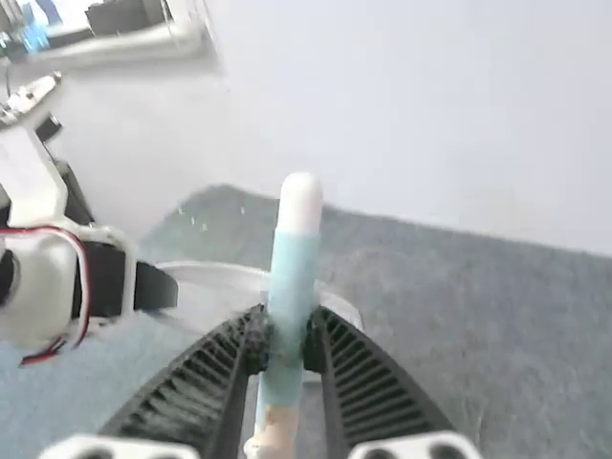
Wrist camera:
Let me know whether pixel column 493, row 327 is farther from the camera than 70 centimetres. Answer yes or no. no
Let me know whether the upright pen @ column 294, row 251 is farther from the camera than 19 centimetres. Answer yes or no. no
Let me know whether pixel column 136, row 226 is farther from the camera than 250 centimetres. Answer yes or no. no
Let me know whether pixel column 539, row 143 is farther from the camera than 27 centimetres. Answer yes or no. yes
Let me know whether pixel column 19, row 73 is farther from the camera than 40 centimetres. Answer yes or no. yes
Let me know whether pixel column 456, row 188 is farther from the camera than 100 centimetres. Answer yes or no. no
